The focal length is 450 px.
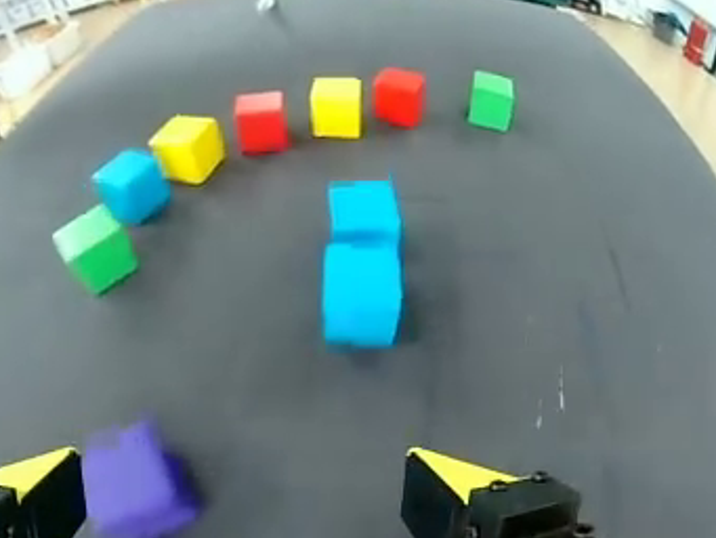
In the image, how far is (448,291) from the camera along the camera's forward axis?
0.209 m

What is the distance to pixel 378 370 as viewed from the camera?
181mm

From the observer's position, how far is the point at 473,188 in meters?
0.259

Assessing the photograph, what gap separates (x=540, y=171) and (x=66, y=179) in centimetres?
33.1

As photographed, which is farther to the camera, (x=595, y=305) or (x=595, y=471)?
(x=595, y=305)

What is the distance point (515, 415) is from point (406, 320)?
0.064 meters

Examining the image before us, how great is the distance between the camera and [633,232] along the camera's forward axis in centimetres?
24.5

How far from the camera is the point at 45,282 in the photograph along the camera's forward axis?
8.04 inches

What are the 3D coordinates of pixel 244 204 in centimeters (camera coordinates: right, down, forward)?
(-6.3, -3.7, 24.4)

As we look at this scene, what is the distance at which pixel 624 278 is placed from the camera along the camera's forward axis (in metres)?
0.219

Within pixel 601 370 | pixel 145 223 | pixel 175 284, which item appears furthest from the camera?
pixel 145 223

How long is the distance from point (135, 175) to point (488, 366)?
204 millimetres

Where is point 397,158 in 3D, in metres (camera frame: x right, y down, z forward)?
(0.027, -0.069, 0.275)

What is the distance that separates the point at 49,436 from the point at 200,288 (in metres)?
0.102

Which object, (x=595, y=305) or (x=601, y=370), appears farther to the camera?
(x=595, y=305)

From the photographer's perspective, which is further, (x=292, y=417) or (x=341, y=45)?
(x=341, y=45)

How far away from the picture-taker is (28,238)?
227 millimetres

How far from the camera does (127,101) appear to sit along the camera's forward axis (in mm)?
338

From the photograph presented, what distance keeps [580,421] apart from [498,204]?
131 millimetres

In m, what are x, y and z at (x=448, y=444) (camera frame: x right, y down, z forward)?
(0.037, 0.066, 0.161)

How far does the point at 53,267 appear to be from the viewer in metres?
0.211

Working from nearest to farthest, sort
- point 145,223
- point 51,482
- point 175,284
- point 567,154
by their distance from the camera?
point 51,482 → point 175,284 → point 145,223 → point 567,154

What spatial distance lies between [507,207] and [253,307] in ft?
0.511
